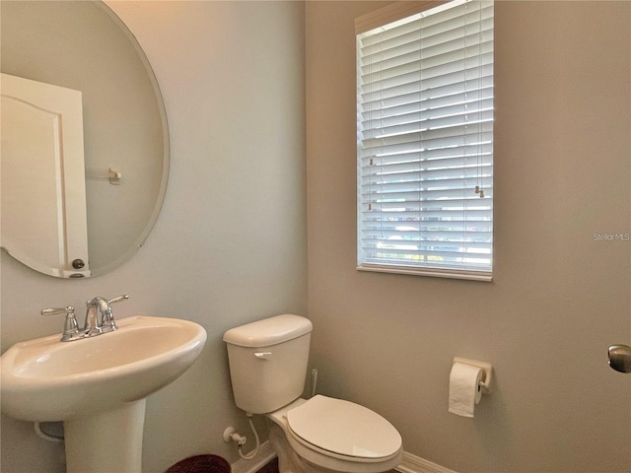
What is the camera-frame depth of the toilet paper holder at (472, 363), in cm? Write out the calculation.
Edges: (455, 357), (489, 389)
Real span across the view ≈ 19.0 cm
Span in pixels = √((489 - 455)² + (389 - 357)²) = 47 px
Focal length ≈ 350 px
Depth = focal length · real span / span in pixels = 350 · 19.0 / 47 = 141.5 cm
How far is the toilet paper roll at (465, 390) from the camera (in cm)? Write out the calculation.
Edges: (467, 364), (461, 416)
Real span across the view ≈ 20.9 cm
Span in pixels = √((467 - 461)² + (416 - 364)²) = 52 px
Depth = focal length · real span / span in pixels = 350 · 20.9 / 52 = 140.7 cm
